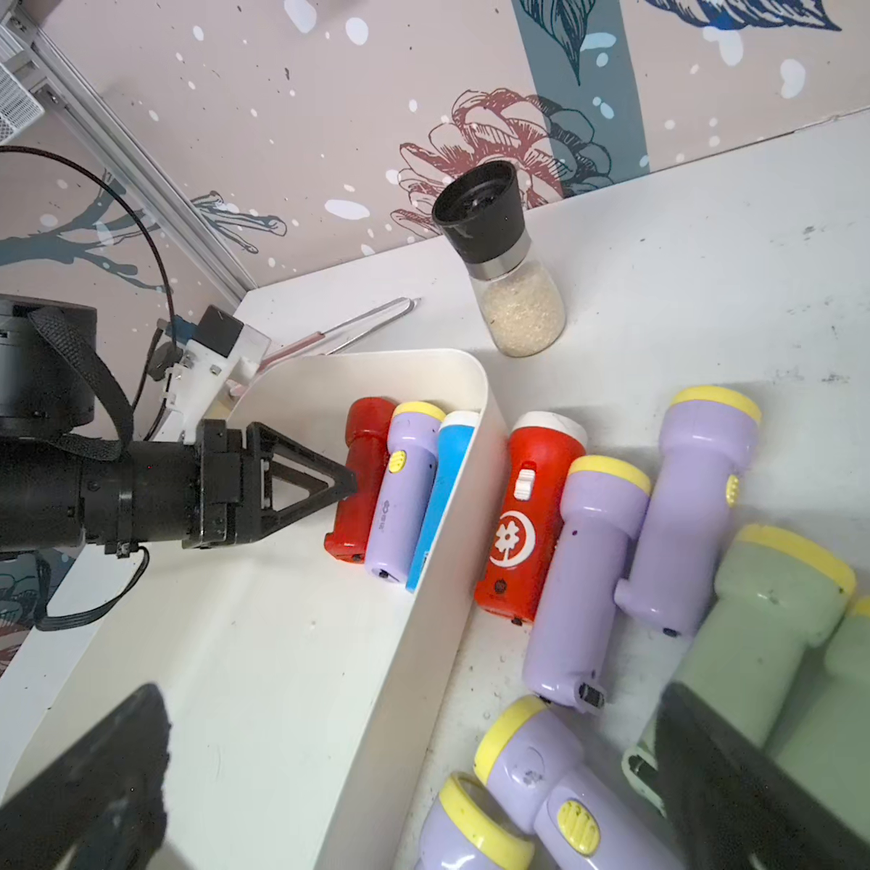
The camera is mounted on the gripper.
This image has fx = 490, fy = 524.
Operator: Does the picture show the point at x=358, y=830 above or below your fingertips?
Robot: below
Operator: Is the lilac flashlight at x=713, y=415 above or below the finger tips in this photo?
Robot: above
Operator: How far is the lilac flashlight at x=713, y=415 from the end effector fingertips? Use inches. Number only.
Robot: 9.1
